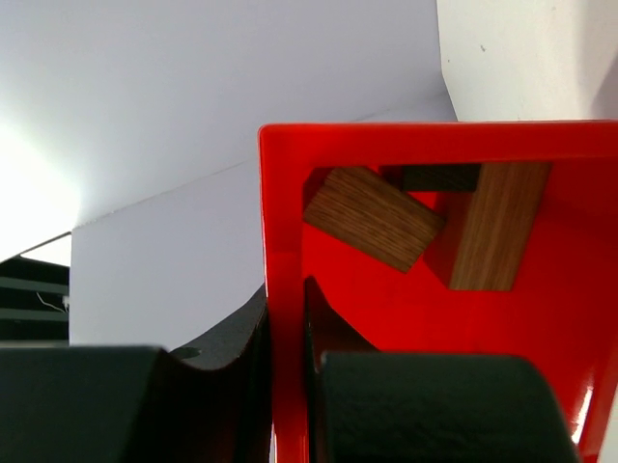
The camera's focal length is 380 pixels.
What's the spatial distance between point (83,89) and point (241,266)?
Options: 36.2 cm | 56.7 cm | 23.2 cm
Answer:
36.2 cm
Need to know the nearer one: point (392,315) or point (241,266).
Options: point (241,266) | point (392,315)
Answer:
point (392,315)
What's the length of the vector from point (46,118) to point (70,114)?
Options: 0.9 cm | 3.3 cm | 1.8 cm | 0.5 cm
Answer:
3.3 cm
